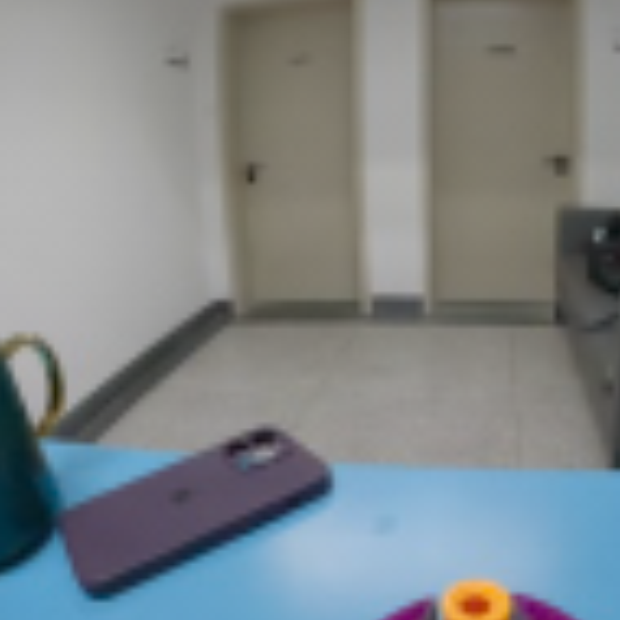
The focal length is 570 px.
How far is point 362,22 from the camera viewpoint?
310.4cm

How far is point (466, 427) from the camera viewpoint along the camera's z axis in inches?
81.23

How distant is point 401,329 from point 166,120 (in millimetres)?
1891

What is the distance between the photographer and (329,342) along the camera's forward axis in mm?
3163

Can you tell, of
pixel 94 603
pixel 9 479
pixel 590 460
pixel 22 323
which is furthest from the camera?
pixel 22 323

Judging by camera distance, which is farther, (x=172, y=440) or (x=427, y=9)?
(x=427, y=9)

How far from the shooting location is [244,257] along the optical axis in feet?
12.406

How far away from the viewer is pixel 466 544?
0.264 metres

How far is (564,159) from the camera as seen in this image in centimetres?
302.0

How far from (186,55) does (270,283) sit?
5.342 feet

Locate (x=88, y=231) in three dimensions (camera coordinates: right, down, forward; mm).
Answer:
(-1093, -396, 2602)

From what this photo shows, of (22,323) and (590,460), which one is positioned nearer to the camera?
(590,460)

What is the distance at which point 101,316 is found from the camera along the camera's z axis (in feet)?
8.870

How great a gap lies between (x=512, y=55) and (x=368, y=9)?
889mm

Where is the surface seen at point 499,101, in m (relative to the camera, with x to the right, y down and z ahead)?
(1.027, -1.247, 3.051)

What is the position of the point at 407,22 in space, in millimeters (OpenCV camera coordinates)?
(468, -1701, 3028)

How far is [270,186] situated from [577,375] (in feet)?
7.241

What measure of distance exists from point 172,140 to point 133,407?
1.628 m

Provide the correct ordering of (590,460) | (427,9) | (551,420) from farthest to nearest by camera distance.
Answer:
1. (427,9)
2. (551,420)
3. (590,460)

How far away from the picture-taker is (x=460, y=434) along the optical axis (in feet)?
6.673

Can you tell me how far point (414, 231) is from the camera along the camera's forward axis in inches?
131.57

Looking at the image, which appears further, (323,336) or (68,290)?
(323,336)

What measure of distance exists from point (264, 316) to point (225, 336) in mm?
379
